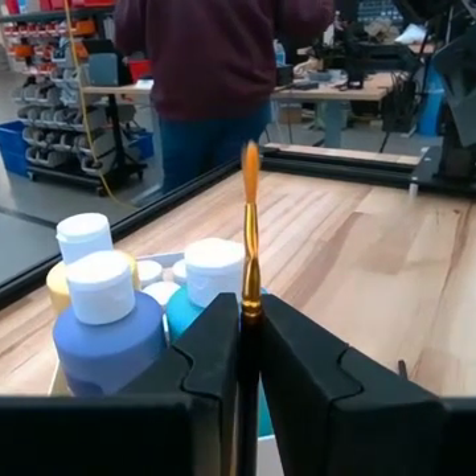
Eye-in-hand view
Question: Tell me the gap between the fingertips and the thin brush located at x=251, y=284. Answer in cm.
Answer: 1.2

